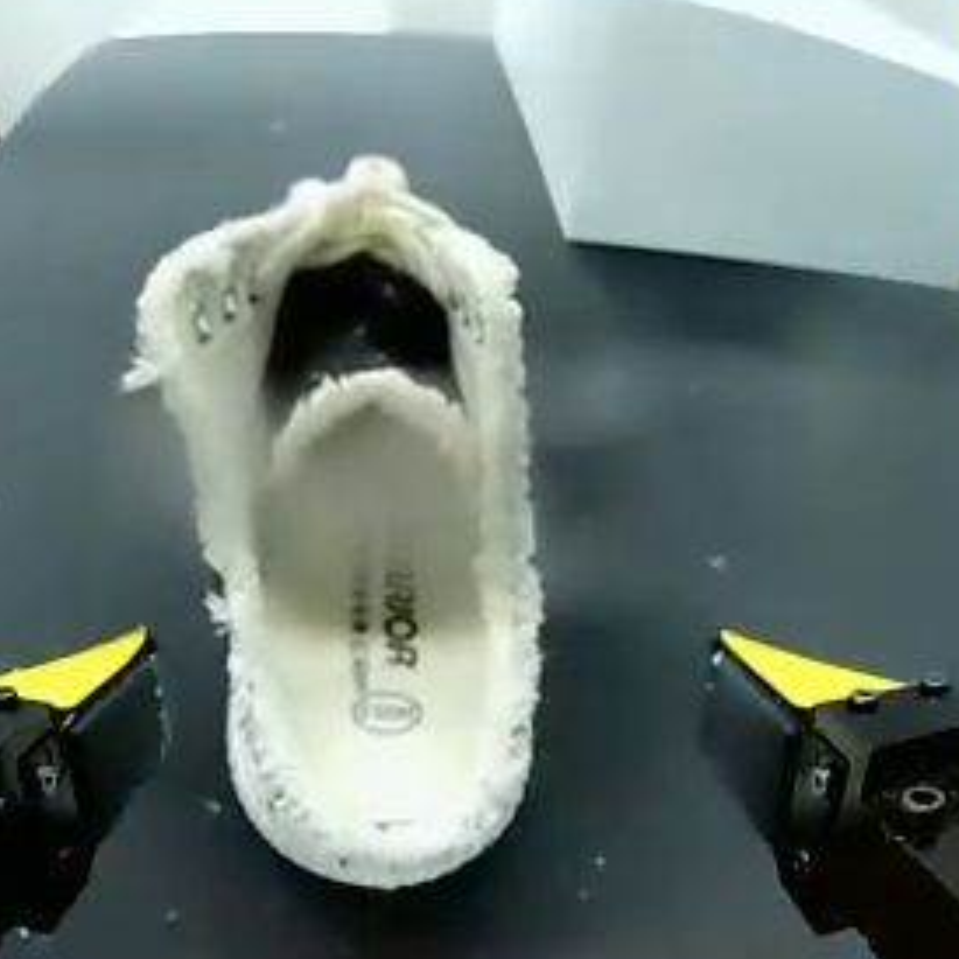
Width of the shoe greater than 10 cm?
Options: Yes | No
No
